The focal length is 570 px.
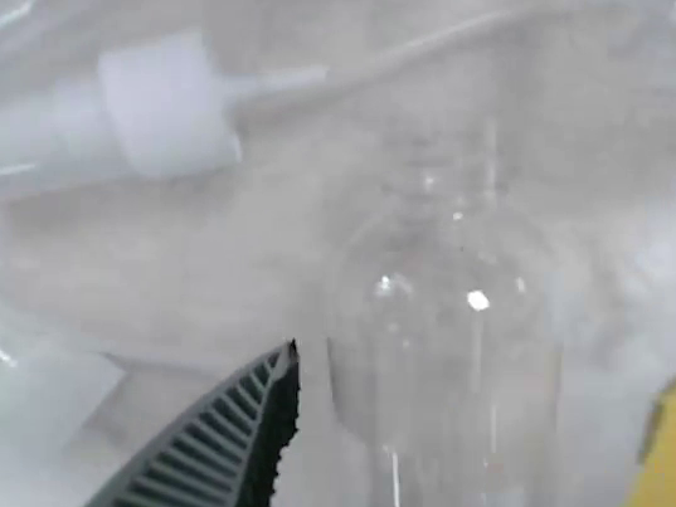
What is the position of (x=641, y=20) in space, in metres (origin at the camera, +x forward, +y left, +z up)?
(0.096, -0.050, 0.038)

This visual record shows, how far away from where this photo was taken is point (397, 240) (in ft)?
0.371

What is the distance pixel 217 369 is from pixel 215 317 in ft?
0.041

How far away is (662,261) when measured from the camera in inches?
4.44

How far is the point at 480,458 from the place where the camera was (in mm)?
127

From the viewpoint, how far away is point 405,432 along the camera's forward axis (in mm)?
125

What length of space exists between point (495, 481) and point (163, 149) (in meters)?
0.101

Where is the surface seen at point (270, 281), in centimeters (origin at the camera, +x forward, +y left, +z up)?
(11.5, 1.4, -0.6)

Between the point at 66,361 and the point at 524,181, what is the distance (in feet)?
0.334

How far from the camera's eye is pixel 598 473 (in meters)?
0.134

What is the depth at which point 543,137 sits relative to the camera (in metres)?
0.105

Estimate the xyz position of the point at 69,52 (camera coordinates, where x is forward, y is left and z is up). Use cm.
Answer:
(10.2, 4.8, 3.6)

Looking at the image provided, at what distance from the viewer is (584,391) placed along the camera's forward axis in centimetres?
12.5

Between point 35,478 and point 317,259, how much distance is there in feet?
0.291

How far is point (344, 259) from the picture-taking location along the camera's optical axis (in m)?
0.114

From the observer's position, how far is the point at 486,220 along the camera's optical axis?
111 mm

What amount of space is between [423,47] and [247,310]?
2.38 inches

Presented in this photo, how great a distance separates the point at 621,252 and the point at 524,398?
3.6 centimetres
